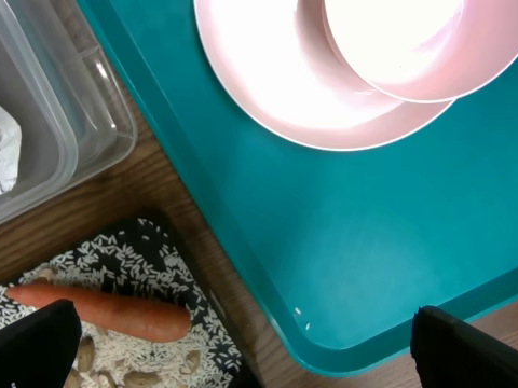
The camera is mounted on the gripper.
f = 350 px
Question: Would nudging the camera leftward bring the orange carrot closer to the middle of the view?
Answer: yes

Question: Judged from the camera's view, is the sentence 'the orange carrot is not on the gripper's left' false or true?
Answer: false

